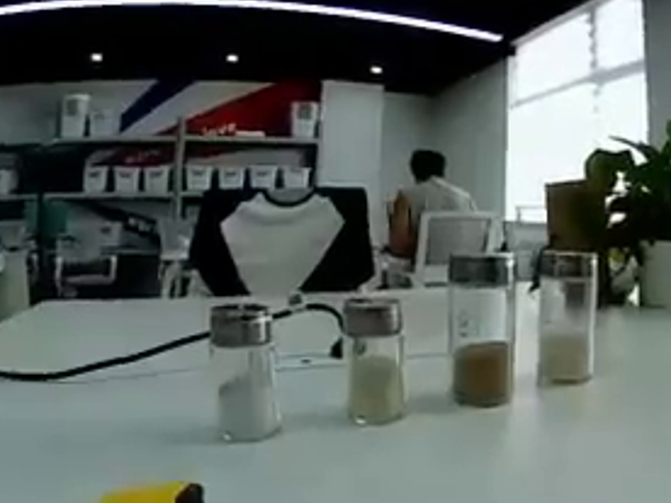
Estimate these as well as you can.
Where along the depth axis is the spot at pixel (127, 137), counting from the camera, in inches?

189.9 inches

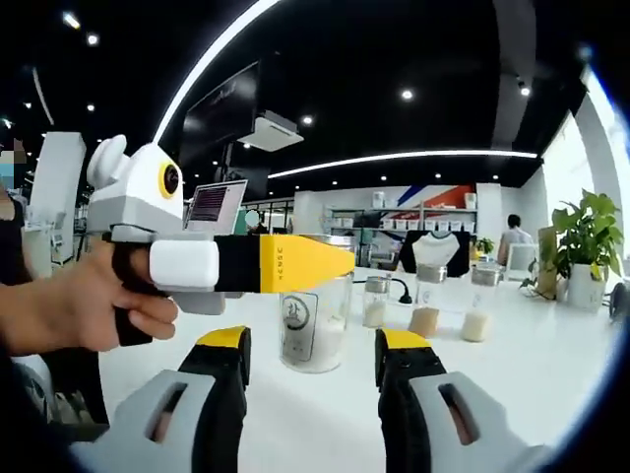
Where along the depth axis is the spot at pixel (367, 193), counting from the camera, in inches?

218.6 inches

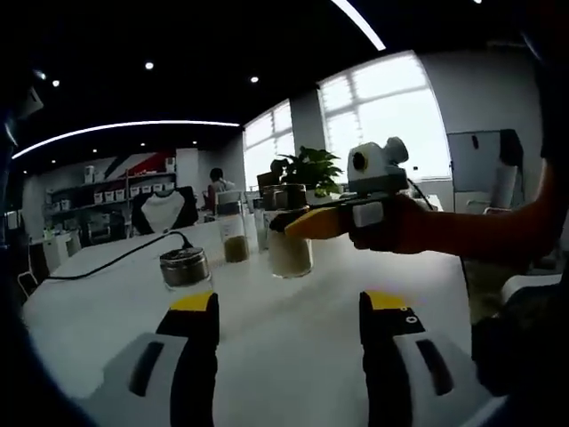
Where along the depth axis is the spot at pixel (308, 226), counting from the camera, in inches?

6.1 inches

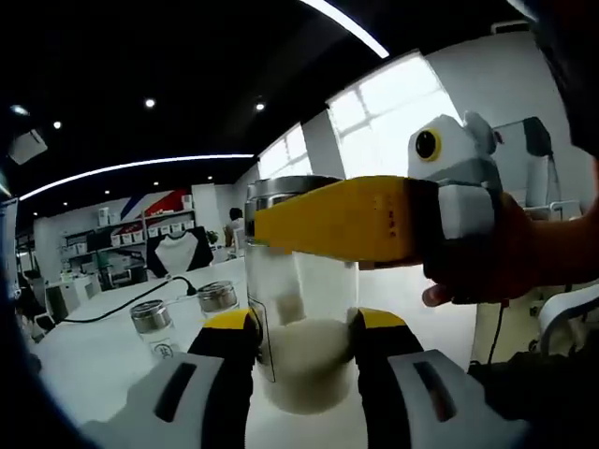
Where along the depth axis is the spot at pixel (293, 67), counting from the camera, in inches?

78.3 inches

